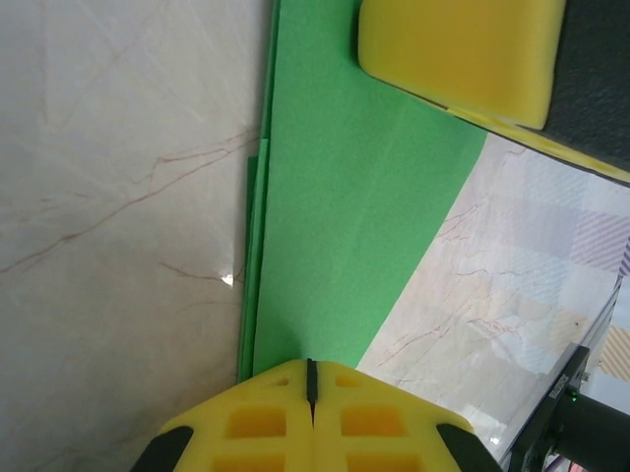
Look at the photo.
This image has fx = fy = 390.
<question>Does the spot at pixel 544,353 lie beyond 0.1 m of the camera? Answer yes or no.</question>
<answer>Yes.</answer>
